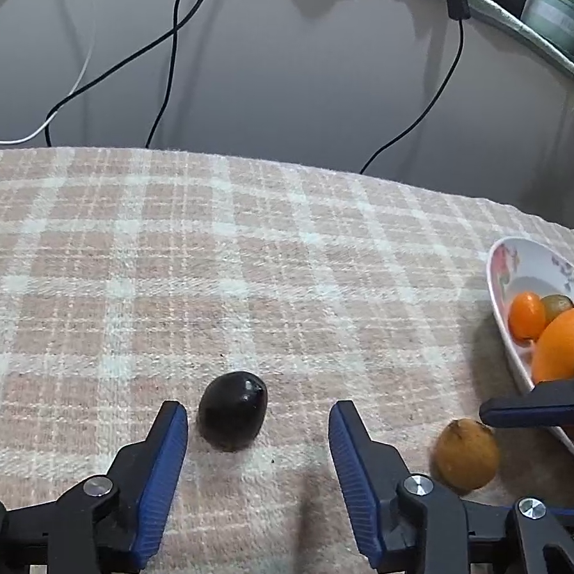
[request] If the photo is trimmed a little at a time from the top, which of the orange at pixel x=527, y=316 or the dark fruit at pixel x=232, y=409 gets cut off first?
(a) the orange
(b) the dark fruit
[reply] a
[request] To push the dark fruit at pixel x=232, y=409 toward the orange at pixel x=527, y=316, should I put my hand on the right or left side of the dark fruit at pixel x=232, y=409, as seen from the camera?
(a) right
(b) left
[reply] b
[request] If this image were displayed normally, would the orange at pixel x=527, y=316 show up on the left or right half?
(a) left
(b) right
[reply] b
